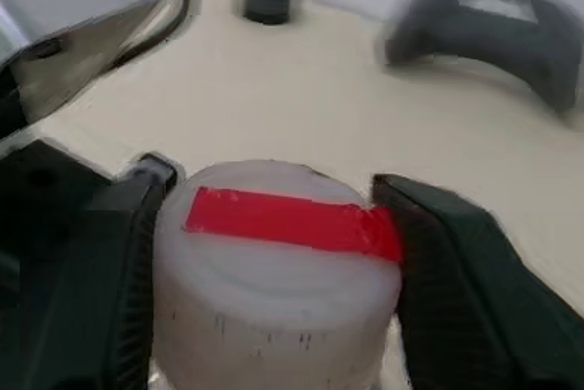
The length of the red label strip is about 3 centimetres.
